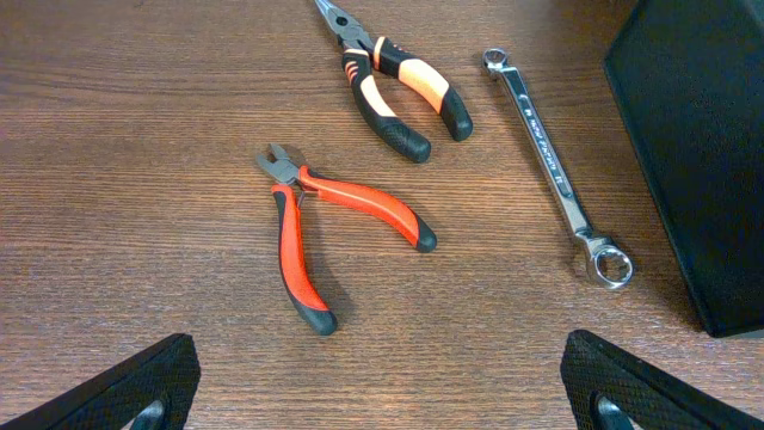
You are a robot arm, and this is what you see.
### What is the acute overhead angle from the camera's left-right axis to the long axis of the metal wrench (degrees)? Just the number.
75

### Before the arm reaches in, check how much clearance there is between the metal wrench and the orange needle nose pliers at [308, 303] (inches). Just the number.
3

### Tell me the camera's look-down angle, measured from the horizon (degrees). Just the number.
63

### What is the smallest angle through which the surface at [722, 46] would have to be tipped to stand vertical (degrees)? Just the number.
1

